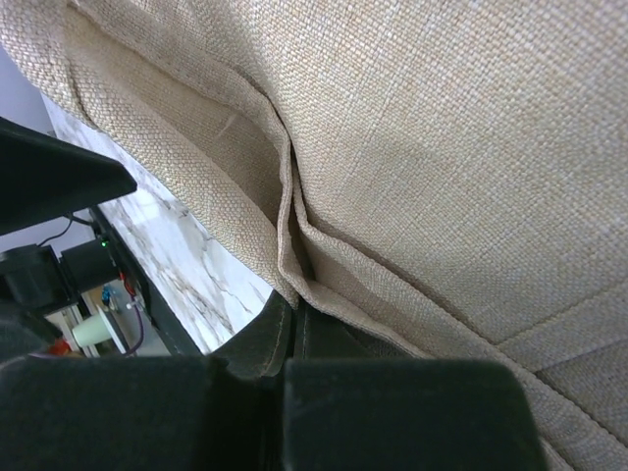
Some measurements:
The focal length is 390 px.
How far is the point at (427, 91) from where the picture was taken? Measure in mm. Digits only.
72

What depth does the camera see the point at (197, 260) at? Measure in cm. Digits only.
26.7

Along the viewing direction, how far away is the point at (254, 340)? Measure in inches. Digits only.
3.5

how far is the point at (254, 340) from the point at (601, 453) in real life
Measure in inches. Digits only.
3.0

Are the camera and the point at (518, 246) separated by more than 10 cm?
No

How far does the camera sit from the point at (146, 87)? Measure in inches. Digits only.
4.3

